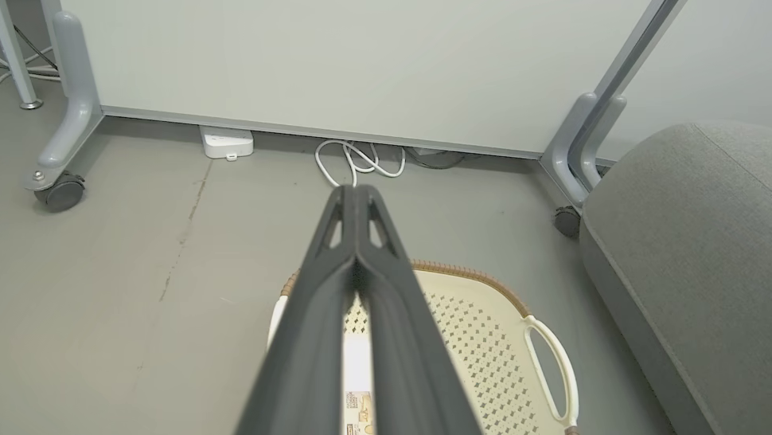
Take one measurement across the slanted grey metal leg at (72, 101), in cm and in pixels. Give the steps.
Actual size ≈ 23.1 cm
Edge pixels: (58, 180), (84, 35)
Size in the image = √((84 - 58)² + (180 - 35)²) = 147 px
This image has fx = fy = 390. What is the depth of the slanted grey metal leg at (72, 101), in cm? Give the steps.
Distance = focal length · actual size / size in the image = 390 · 23.1 / 147 = 61.3 cm
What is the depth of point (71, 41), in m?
0.588
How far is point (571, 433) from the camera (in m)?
0.342
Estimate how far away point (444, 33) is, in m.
0.655
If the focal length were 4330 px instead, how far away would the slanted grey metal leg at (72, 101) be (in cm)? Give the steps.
Distance = focal length · actual size / size in the image = 4330 · 23.1 / 147 = 680.4 cm
